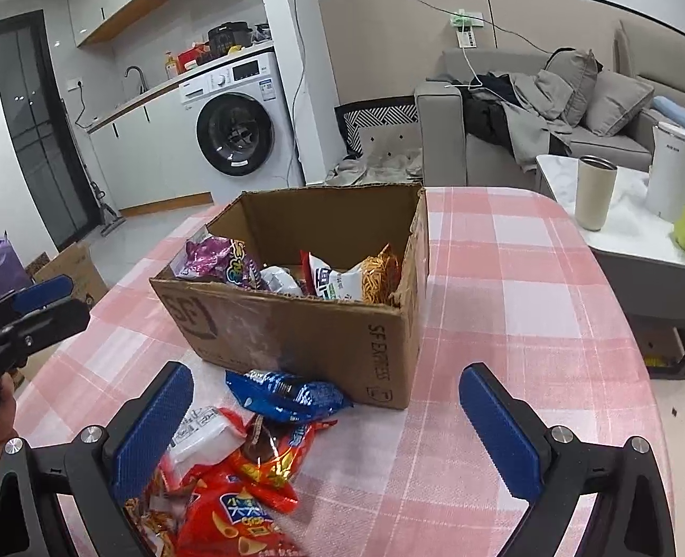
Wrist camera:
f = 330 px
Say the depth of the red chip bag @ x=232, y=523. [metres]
Its depth is about 0.135 m.
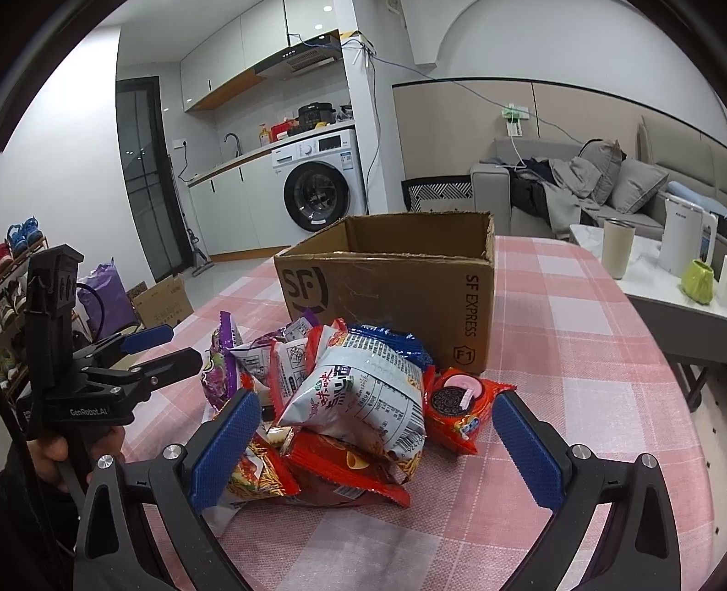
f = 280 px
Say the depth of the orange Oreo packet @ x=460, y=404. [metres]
Its depth is about 0.178 m.
